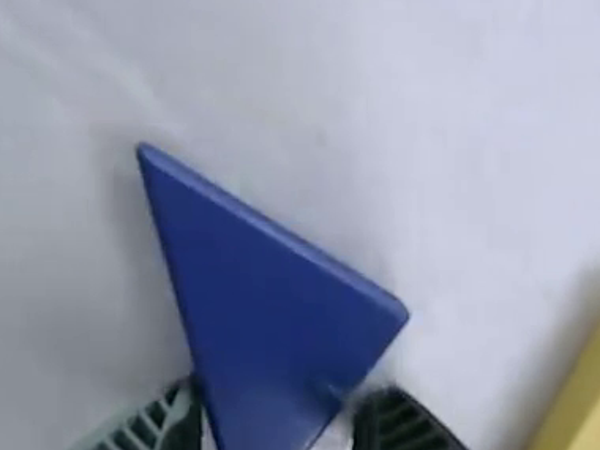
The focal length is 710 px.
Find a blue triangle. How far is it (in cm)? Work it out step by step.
Position in the image: (288, 329)
Endpoints: (188, 337), (377, 285)
Size in pixels = √((377 - 188)² + (337 - 285)²) = 196 px
Physical size ≈ 3.0 cm
Distance = focal length · physical size / size in pixels = 710 · 3.0 / 196 = 10.9 cm
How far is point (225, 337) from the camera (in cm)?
11.0
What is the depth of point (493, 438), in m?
0.121
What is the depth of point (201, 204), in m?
0.104
